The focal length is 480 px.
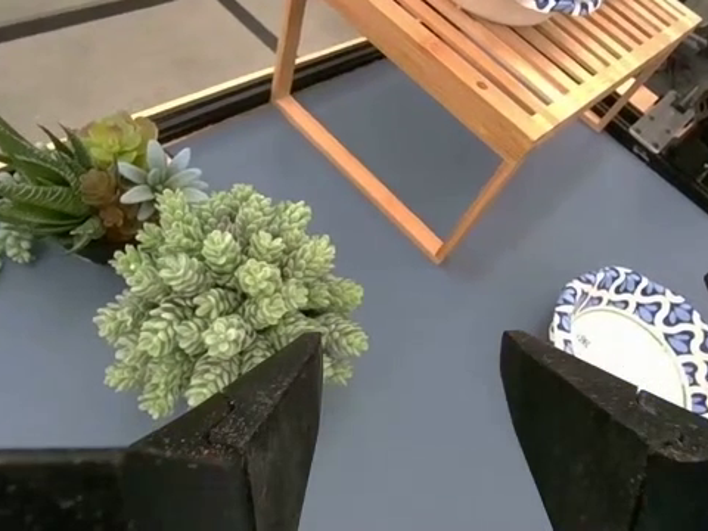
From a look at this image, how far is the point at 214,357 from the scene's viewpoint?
9.66 inches

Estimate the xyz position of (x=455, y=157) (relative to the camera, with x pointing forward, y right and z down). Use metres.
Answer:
(0.580, 0.123, -0.132)

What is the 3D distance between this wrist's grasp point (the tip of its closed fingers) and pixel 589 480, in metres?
0.046

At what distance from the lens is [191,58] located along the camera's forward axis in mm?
1867

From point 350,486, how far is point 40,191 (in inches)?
11.13

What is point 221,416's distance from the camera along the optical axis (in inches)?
2.59

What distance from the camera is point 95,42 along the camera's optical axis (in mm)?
1763

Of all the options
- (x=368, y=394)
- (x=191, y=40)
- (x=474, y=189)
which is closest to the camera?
(x=368, y=394)

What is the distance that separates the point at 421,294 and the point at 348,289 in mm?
163

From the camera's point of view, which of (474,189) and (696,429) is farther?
(474,189)

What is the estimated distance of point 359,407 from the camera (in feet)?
1.248

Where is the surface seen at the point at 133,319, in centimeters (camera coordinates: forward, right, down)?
(25.7, -11.7, 2.9)

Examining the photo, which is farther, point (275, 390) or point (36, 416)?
point (36, 416)

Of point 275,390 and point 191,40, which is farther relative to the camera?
point 191,40

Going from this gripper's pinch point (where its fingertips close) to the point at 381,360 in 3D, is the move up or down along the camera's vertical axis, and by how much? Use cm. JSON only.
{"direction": "down", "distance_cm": 6.1}

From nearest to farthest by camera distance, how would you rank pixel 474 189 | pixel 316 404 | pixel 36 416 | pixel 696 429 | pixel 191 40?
pixel 696 429, pixel 316 404, pixel 36 416, pixel 474 189, pixel 191 40

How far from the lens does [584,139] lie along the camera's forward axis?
692mm

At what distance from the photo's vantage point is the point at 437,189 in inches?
21.20

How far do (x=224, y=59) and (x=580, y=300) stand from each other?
1.853m

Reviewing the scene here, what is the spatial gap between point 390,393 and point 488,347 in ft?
0.371

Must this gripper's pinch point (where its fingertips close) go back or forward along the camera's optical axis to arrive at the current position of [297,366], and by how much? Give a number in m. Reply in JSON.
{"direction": "back", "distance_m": 0.025}

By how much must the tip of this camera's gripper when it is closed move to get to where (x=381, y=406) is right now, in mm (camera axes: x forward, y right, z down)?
(276, 9, 94)

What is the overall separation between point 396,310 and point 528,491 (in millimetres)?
186

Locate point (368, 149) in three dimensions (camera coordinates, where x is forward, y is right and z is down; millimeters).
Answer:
(541, 16, -131)

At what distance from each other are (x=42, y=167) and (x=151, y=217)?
68 millimetres

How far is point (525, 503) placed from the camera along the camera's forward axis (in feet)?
1.227

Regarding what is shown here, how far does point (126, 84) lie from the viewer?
5.563 ft
